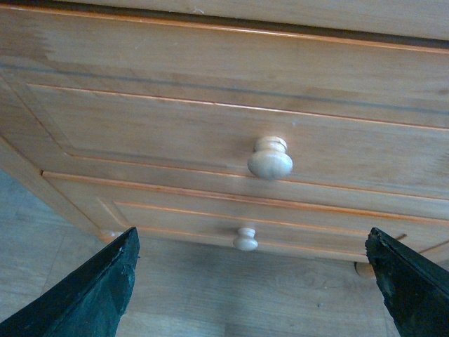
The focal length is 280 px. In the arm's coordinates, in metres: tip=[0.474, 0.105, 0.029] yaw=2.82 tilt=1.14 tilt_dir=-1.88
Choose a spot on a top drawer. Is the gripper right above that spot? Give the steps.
Top drawer: at (169, 129)
Spot straight below the gripper: (230, 335)
Error right in the picture ≈ -0.042 m
Error up in the picture ≈ 0.075 m
Picture right, in the arm's axes = (cos(yaw), sin(yaw)) = (cos(2.82), sin(2.82)) = (-0.949, 0.316)
Picture up, in the arm's axes = (-sin(yaw), cos(yaw)) = (-0.316, -0.949)
Move = error right · picture right + error up · picture up = -0.042 · (-0.949, 0.316) + 0.075 · (-0.316, -0.949) = (0.016, -0.084) m
New position = tip + move = (0.474, 0.105) + (0.016, -0.084) = (0.490, 0.021) m
Length of the move = √(0.016² + (-0.084)²) = 0.086 m
Lined up (within 0.02 m)? 0.086 ≥ 0.02, so no
